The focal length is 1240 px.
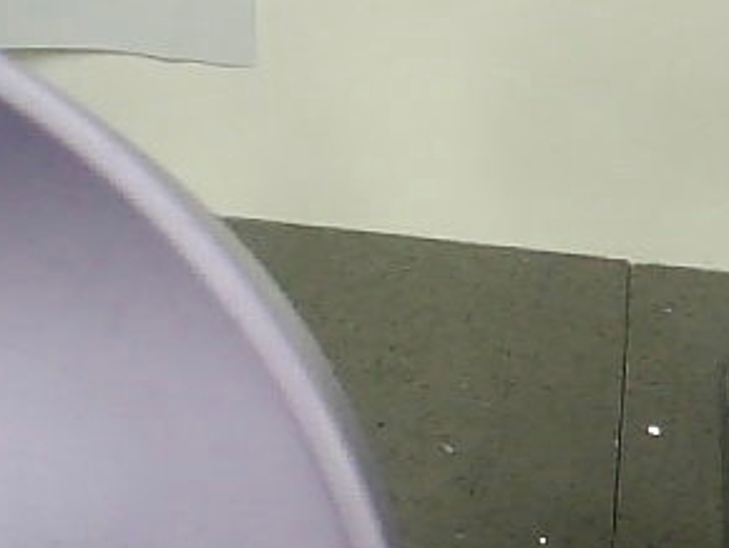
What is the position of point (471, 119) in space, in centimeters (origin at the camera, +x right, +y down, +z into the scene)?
(6.7, -9.6, 78.2)

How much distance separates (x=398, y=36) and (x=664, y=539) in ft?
1.100

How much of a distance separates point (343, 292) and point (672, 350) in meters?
0.208

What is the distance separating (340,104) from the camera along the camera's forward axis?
79.5 cm

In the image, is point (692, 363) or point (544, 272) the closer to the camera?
point (692, 363)

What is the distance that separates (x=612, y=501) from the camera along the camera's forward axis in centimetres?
64.7

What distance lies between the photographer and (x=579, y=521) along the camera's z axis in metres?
0.636

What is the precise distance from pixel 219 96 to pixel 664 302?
313 millimetres

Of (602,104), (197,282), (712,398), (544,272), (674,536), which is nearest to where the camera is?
(197,282)

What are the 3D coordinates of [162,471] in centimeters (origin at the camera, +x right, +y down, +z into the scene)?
(-2.5, 2.4, 15.3)

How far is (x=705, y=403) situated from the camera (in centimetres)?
70.5

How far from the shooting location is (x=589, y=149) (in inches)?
30.59

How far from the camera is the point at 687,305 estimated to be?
77.9 cm

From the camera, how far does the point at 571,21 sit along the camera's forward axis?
0.729 m

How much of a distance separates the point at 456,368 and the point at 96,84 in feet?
0.991

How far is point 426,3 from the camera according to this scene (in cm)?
74.2

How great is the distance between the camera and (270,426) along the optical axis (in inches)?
5.58

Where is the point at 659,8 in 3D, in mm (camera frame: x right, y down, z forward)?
(168, -150, 712)

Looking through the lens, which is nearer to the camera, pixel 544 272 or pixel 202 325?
pixel 202 325

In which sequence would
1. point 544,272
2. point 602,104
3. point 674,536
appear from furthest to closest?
1. point 544,272
2. point 602,104
3. point 674,536

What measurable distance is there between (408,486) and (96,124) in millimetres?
557

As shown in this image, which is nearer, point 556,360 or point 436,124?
point 556,360

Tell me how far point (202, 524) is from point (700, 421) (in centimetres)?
58.4
